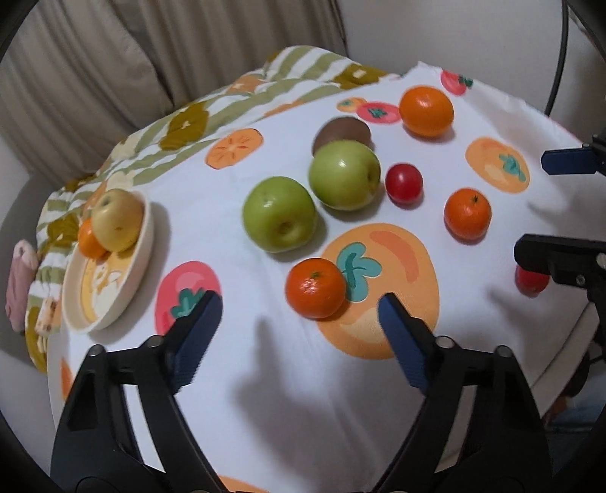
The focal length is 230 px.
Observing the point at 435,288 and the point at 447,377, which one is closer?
the point at 447,377

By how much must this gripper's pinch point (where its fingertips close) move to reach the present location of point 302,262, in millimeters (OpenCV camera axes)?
(1, -17, 9)

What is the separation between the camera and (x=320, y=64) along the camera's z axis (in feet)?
2.597

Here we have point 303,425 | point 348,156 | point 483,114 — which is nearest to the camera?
point 303,425

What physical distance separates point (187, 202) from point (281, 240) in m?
0.153

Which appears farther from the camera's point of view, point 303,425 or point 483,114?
point 483,114

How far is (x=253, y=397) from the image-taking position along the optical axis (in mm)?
121

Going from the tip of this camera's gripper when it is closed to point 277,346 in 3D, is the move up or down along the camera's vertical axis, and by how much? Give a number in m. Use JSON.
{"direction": "down", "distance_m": 0.039}

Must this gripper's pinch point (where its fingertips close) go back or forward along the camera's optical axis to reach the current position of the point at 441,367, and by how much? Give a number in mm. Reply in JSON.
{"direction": "back", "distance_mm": 74}

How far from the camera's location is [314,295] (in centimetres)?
12.7

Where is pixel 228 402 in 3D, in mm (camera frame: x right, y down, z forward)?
(-48, 115, 121)

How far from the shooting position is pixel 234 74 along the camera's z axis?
104.8 cm

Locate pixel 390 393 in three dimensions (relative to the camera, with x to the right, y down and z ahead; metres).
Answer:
(0.052, 0.093, 0.104)

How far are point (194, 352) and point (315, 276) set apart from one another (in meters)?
0.077

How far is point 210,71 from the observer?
0.974m

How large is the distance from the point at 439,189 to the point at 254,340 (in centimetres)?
19.0

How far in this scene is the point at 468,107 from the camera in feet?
0.749

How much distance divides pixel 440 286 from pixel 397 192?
0.076 metres

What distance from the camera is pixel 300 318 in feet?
0.479

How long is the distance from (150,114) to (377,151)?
4.034 feet

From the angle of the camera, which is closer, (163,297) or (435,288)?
(435,288)

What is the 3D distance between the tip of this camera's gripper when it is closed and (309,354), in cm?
4.1

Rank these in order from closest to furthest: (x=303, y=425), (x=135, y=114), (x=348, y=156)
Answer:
(x=303, y=425) → (x=348, y=156) → (x=135, y=114)

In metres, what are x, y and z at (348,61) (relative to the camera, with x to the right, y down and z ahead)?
(0.198, -0.707, 0.759)

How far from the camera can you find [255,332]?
148mm

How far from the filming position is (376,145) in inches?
8.76

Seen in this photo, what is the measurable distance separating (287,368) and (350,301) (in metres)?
0.060
